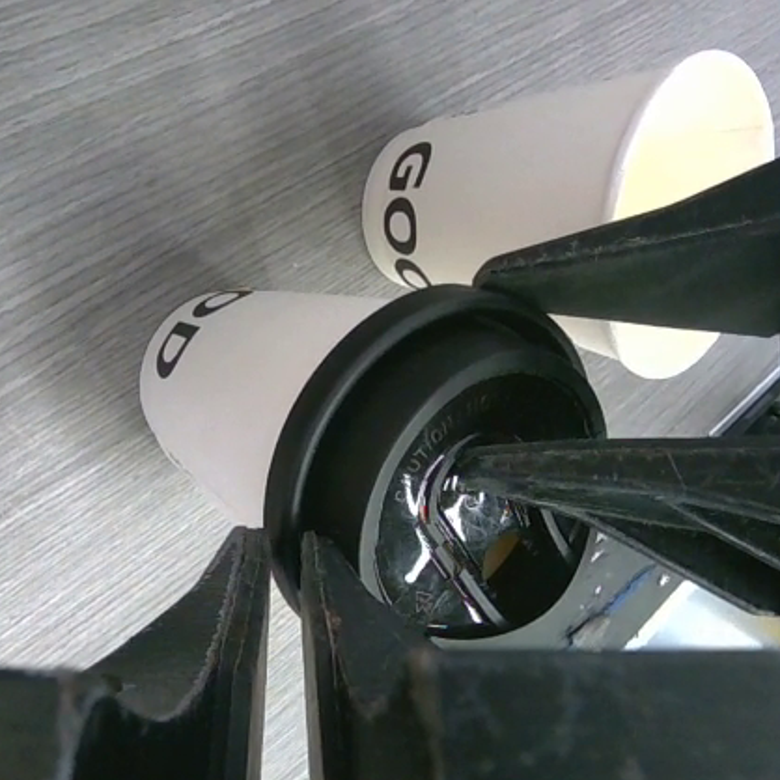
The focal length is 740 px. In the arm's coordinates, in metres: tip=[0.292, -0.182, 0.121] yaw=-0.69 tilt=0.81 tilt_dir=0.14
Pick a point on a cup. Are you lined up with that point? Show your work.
Cup: pixel (473, 189)
Spot straight below the gripper: (87, 423)
Gap right in the picture ≈ 0.103 m
Gap up in the picture ≈ 0.071 m
Picture right, in the arm's axes = (cos(yaw), sin(yaw)) = (cos(-0.69), sin(-0.69)) = (0.771, -0.637)
Picture up, in the arm's axes = (-sin(yaw), cos(yaw)) = (0.637, 0.771)
Move = gap right × picture right + gap up × picture up = 0.103 × (0.771, -0.637) + 0.071 × (0.637, 0.771) = (0.125, -0.011) m
Goal = tip + move = (0.292, -0.182) + (0.125, -0.011) = (0.417, -0.193) m
Length of the move = √(0.125² + (-0.011)²) = 0.125 m
Lined up (within 0.02 m)? 0.125 ≥ 0.02, so no
